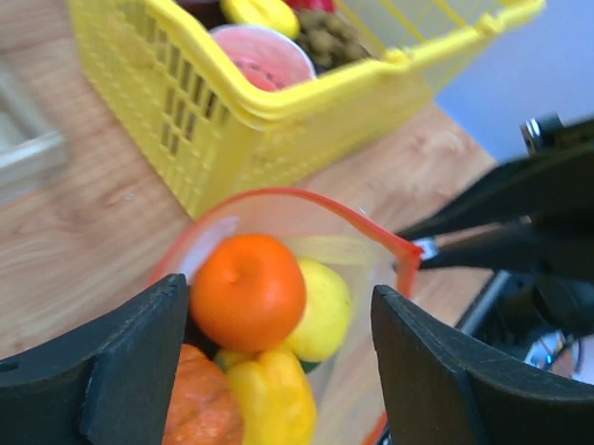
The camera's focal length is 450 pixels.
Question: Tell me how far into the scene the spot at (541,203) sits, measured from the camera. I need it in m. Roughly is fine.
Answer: About 0.19m

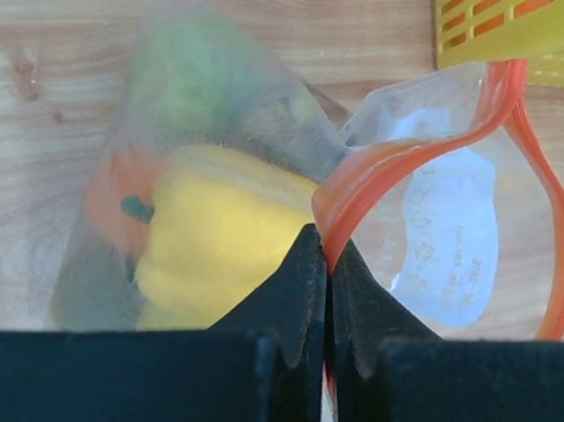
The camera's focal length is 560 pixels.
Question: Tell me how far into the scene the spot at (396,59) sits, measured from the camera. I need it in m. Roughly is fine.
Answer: About 0.42m

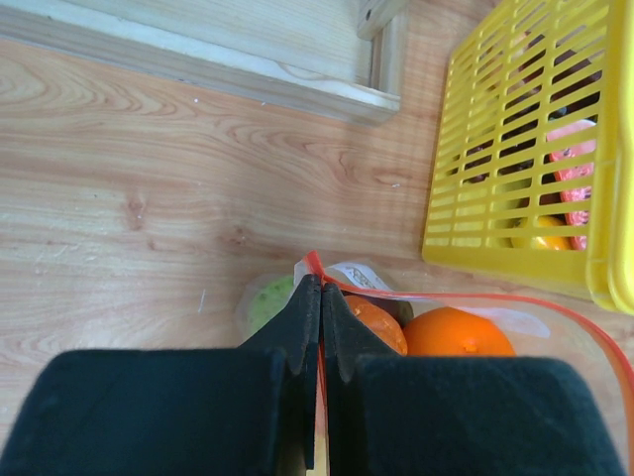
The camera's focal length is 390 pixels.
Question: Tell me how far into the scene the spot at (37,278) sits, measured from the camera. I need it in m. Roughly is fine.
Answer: About 0.31m

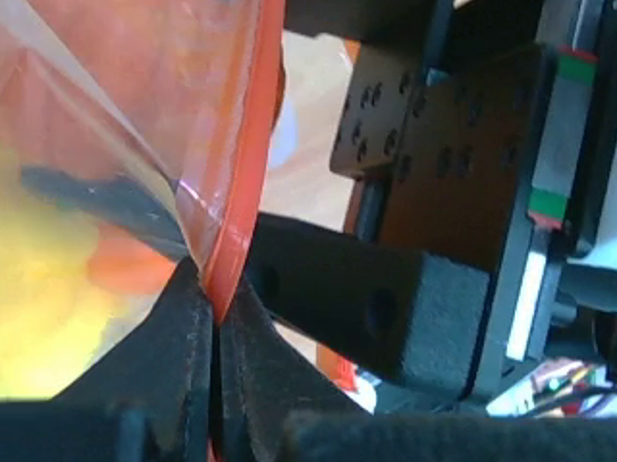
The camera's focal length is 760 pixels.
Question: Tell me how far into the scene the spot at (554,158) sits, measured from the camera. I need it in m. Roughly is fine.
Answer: About 0.12m

